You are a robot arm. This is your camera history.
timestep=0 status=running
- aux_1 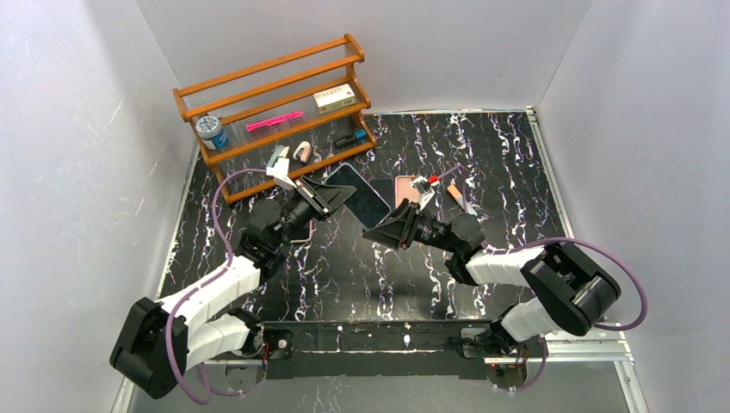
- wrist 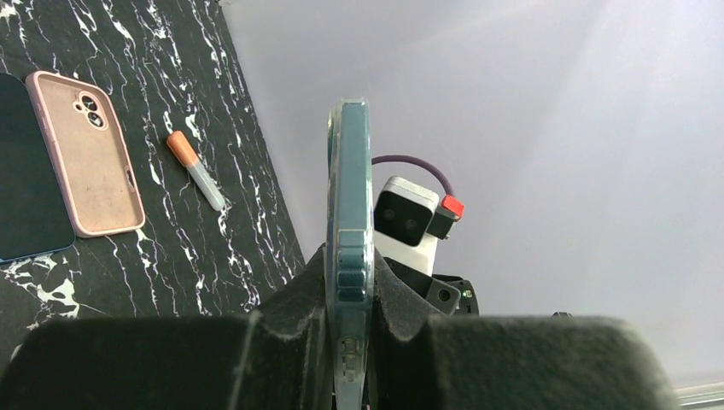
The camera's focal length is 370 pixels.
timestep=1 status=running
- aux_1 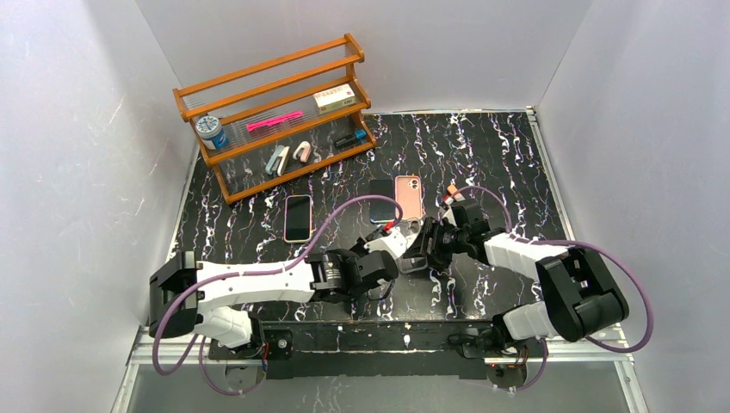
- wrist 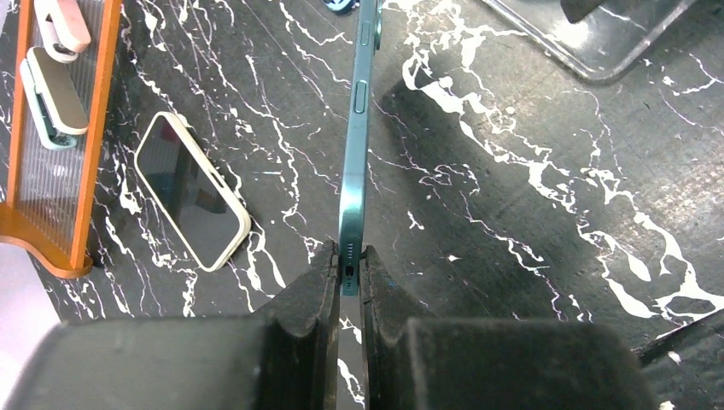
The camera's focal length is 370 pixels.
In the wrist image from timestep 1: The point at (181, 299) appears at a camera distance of 38.0 centimetres.
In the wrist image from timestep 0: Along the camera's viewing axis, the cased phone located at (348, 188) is 9.9 centimetres out.
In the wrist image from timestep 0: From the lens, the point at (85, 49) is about 38.5 centimetres away.
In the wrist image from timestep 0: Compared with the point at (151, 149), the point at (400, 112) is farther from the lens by 31.7 centimetres.
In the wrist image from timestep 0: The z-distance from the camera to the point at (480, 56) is 70.9 centimetres.
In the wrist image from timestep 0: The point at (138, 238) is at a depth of 37.8 centimetres.
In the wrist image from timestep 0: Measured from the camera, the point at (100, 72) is 39.6 centimetres away.
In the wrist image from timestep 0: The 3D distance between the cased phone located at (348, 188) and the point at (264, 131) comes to 73.1 centimetres.
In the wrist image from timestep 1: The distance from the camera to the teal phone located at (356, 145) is 12.9 centimetres.
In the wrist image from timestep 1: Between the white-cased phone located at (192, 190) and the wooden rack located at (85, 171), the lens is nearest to the white-cased phone.
